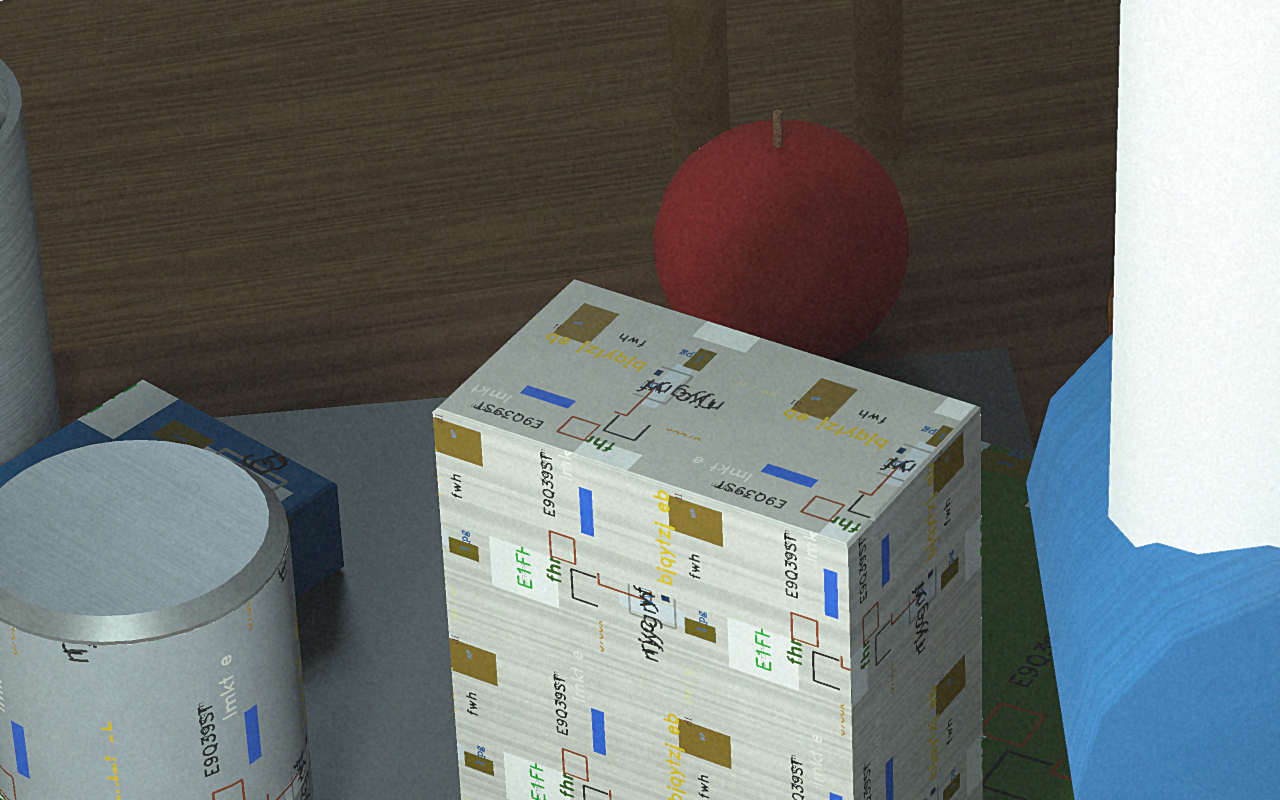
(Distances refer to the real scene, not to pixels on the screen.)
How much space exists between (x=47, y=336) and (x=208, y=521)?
190 mm

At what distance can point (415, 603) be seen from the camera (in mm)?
1427

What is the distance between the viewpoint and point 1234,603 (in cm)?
102.5

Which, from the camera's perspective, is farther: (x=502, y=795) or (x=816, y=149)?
(x=816, y=149)

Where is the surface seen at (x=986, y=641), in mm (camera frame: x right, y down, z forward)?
(85, 59, 1387)

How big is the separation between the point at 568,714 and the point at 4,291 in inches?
9.74

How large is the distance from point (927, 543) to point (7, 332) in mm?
316

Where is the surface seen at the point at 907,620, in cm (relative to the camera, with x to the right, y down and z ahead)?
(5.7, 4.7, 120.3)

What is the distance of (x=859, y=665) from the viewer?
1188mm

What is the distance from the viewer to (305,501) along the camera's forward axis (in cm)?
141.8

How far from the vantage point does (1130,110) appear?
101.0 centimetres

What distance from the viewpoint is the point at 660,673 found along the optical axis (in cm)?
121.6

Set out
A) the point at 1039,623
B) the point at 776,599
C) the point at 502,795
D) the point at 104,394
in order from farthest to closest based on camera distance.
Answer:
the point at 104,394
the point at 1039,623
the point at 502,795
the point at 776,599

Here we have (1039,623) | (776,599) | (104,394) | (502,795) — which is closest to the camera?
(776,599)

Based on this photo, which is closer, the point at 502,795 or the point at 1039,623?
the point at 502,795

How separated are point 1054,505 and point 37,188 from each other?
82.00 inches

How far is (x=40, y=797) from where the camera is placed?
128.0cm

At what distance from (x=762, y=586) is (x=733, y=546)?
10 millimetres

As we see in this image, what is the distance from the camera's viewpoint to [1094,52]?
3207 millimetres

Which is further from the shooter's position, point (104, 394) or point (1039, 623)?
point (104, 394)

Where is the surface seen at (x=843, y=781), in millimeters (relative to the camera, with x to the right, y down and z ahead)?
(43, 81, 1204)

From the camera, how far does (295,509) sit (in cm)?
141.6

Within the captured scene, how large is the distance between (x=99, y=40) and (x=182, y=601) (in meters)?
2.036
